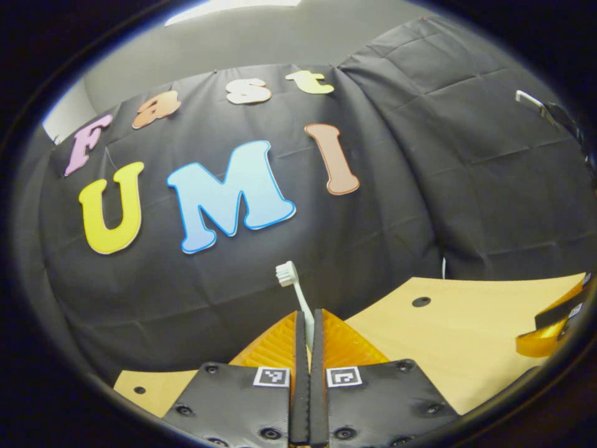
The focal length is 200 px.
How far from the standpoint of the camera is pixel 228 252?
0.63 m

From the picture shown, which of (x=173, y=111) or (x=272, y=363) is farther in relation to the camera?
(x=173, y=111)

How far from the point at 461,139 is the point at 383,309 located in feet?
2.63

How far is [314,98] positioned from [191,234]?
3.153ft

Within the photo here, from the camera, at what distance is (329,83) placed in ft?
3.03

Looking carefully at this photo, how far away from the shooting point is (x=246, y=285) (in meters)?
0.62

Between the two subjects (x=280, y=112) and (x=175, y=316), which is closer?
(x=175, y=316)

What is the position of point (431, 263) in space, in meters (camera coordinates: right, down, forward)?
(0.657, 0.218, 0.811)

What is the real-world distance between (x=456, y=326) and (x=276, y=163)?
2.656 ft

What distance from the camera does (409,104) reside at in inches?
27.48

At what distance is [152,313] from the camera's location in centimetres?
48.0

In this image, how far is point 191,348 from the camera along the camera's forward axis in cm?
48.6

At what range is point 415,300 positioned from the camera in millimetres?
471

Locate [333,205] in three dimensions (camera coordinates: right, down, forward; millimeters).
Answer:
(132, -83, 751)

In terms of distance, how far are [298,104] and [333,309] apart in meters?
1.06

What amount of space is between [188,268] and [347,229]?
1.964 ft

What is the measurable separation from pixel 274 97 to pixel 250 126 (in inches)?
10.31

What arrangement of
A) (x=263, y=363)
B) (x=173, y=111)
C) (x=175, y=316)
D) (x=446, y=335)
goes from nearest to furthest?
(x=263, y=363) < (x=446, y=335) < (x=175, y=316) < (x=173, y=111)

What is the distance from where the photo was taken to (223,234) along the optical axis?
2.108 feet

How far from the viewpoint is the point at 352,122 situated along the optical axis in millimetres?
886

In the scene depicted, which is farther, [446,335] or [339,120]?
[339,120]

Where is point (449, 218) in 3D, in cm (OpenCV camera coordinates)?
(67.1, -3.4, 70.3)

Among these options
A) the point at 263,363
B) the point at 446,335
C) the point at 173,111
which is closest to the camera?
the point at 263,363
